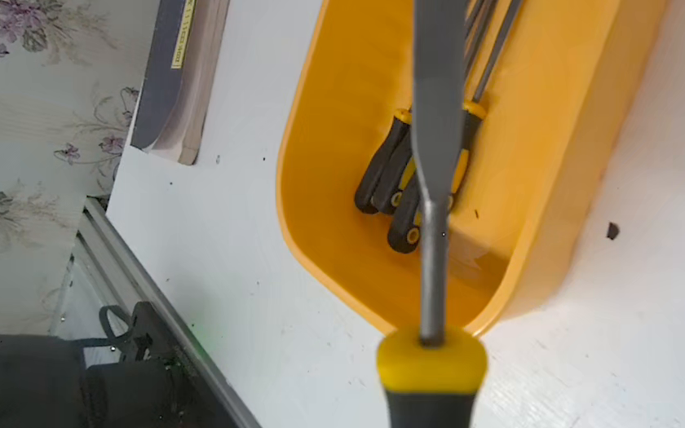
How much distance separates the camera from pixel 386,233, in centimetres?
It's 29.9 centimetres away.

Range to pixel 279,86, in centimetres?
Pixel 279,86 sits about 42.6 centimetres away.

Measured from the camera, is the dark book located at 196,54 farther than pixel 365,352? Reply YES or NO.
YES

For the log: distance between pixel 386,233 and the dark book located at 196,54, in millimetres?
About 285 millimetres apart.

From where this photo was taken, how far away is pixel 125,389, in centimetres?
Somewhere near 44.1 centimetres.

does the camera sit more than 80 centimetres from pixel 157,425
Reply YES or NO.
NO

